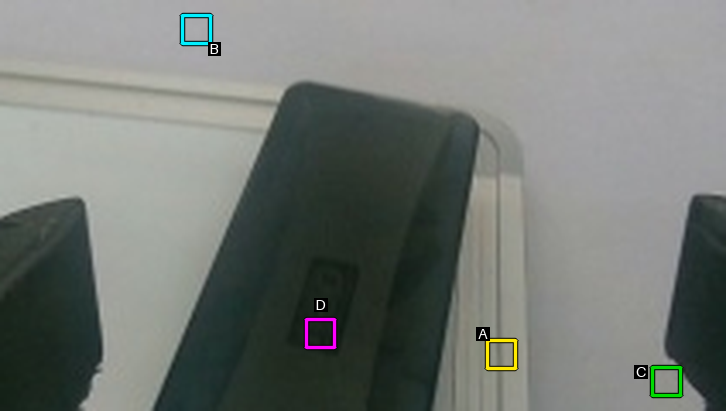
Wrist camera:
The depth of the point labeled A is 0.177 m.
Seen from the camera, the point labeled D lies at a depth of 0.144 m.
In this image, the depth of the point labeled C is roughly 0.184 m.
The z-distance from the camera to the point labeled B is 0.258 m.
